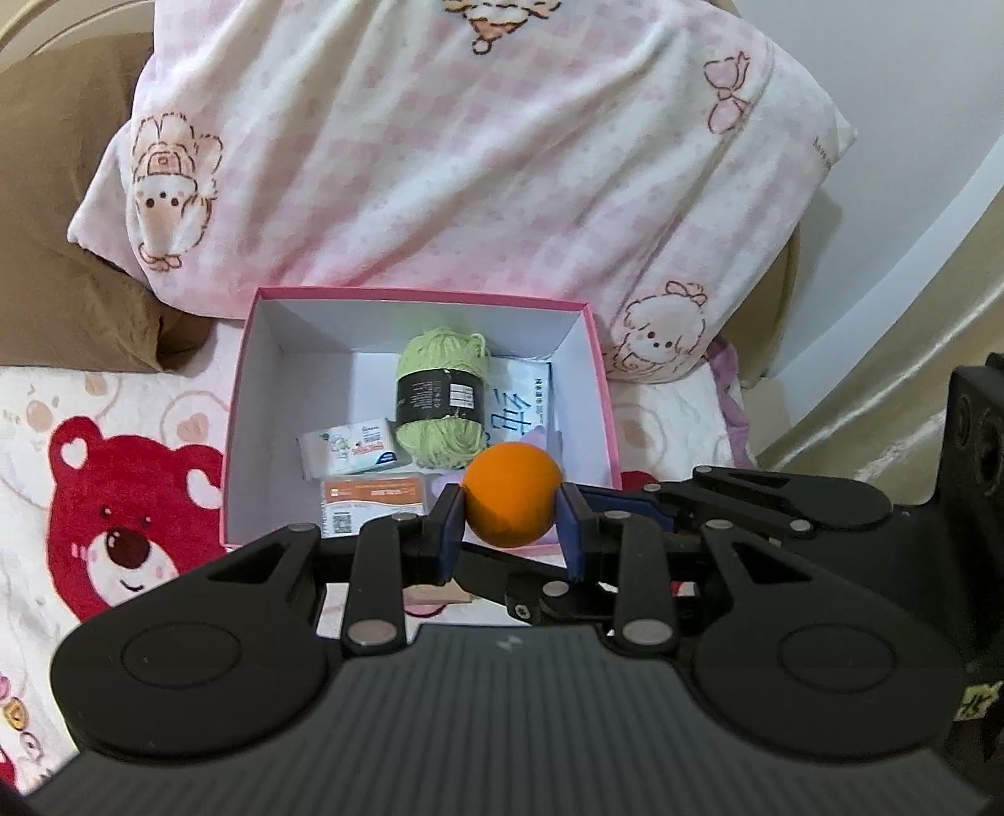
1. For a two-finger grasp, how wide is the small white tissue pack at x=348, y=447?
roughly 5 centimetres
2. Measure the pink box at x=602, y=402 to the orange ball at x=511, y=493, straight line.
roughly 23 centimetres
3. Who's farther from the camera here, the pink checked pillow at x=477, y=157 or the pink box at x=602, y=402?
the pink box
4. Give me the range from the camera to the orange-topped card packet at x=373, y=502.
roughly 36 centimetres
5. What's the depth to the small white tissue pack at x=348, y=447?
roughly 38 centimetres
